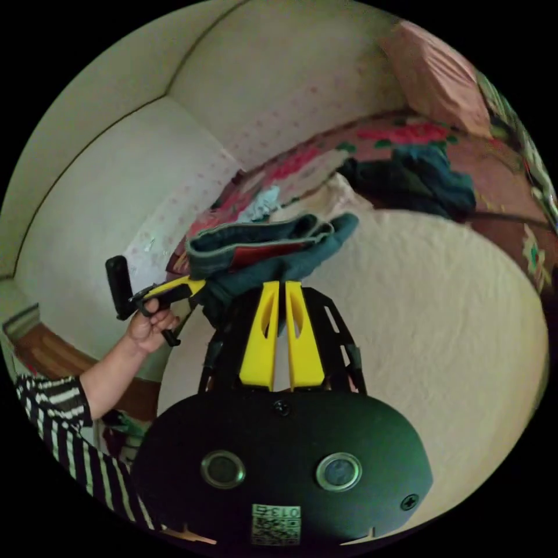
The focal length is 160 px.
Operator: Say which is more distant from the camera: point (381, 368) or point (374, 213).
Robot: point (374, 213)
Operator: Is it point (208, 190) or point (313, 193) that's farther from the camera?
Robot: point (208, 190)
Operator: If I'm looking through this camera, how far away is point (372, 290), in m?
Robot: 0.260 meters
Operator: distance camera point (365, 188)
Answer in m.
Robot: 0.408 meters
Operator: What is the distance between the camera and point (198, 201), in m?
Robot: 1.785 meters
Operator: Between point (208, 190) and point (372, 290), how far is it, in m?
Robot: 2.293 meters
